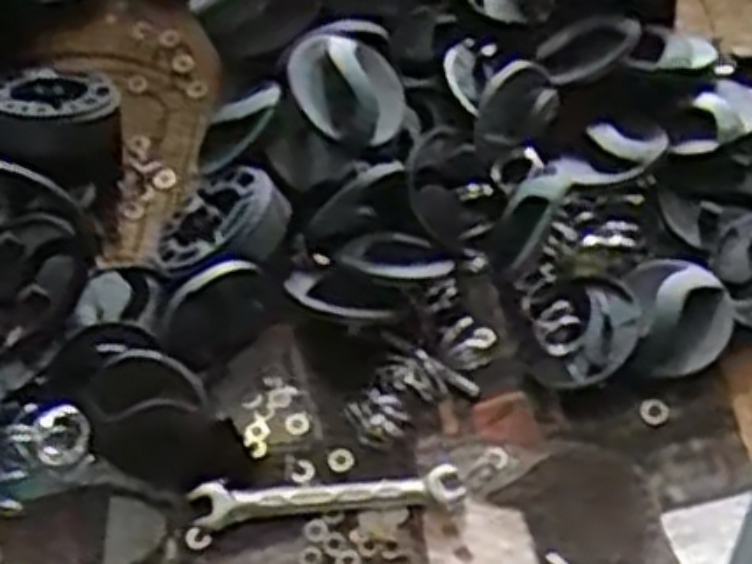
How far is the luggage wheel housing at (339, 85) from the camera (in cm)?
58.7
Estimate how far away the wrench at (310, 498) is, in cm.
55.5
